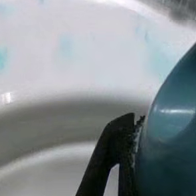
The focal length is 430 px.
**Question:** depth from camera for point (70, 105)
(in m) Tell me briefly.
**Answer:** Point (70, 105) appears at a camera distance of 0.257 meters.

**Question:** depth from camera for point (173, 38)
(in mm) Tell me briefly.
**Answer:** Point (173, 38) is at a depth of 256 millimeters.

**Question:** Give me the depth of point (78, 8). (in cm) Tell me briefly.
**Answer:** The distance from the camera to point (78, 8) is 27.5 centimeters.

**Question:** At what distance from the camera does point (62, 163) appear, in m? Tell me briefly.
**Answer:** The distance between the lens and point (62, 163) is 0.305 meters.

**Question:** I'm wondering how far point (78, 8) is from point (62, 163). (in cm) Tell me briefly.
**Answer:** The Euclidean distance from point (62, 163) to point (78, 8) measures 10.7 centimeters.

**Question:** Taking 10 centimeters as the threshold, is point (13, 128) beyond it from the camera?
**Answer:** yes

